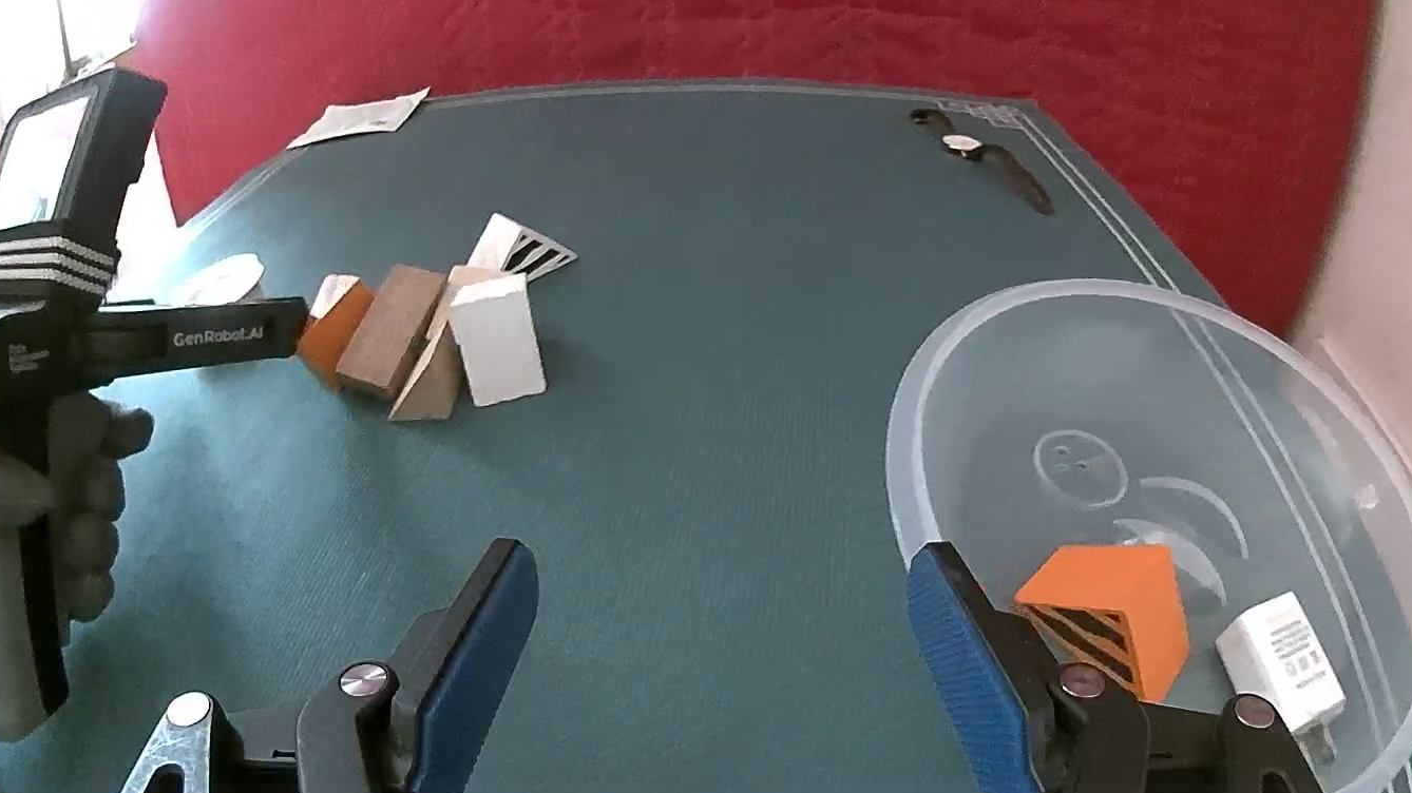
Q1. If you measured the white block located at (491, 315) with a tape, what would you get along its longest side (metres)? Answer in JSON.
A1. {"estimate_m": 0.046}

